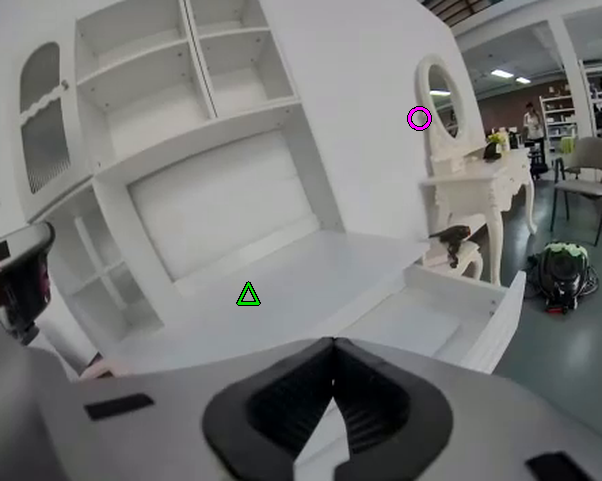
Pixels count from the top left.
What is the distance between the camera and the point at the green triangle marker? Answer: about 0.596m
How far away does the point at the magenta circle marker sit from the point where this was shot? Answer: about 1.077m
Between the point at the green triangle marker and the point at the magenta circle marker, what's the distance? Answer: about 1.402m
